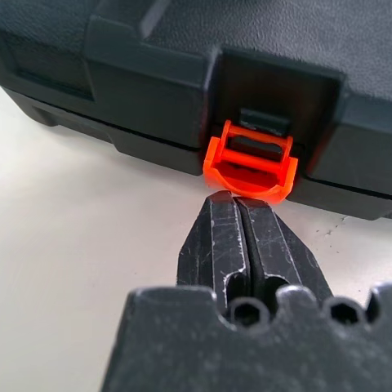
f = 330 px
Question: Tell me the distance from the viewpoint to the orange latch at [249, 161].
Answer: 99 millimetres

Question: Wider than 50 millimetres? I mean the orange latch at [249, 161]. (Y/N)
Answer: N

